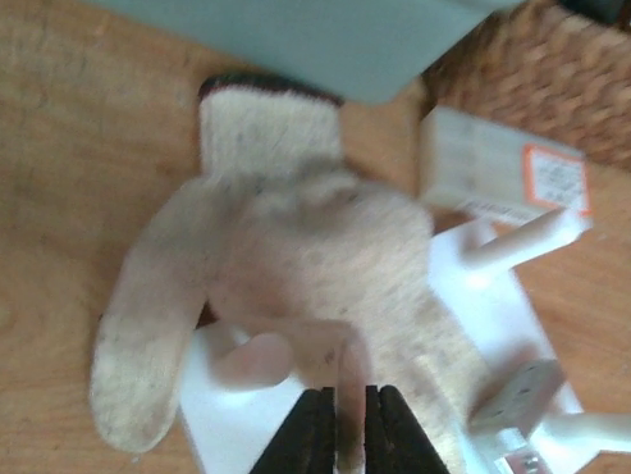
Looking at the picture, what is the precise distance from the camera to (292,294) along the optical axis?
0.17m

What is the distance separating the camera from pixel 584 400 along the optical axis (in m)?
0.24

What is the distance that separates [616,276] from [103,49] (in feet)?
0.95

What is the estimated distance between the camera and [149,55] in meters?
0.23

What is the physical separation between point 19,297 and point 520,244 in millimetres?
187

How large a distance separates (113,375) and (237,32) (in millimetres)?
144

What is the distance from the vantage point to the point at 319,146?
0.23m

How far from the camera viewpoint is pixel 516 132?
261 millimetres

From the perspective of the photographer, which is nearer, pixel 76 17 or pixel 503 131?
pixel 76 17

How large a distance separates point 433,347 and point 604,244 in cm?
15.3

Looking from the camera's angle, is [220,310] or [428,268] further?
[428,268]

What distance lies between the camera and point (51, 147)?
0.658 ft

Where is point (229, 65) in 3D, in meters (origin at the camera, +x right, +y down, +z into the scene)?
(-0.041, -0.081, 0.239)

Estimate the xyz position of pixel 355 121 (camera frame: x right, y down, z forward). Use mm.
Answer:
(20, -59, 251)

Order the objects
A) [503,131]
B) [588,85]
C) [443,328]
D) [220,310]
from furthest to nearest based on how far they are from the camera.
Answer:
[503,131]
[588,85]
[443,328]
[220,310]

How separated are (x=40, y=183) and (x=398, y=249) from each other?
139 millimetres

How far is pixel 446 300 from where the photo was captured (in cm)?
21.7

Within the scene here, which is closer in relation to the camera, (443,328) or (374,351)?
(374,351)

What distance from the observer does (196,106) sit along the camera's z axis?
227 mm

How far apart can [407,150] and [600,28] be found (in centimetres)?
10.0

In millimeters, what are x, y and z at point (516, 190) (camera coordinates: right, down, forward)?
(103, -24, 249)

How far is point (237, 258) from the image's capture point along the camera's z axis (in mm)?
177

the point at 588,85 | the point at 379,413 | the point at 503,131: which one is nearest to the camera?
the point at 379,413
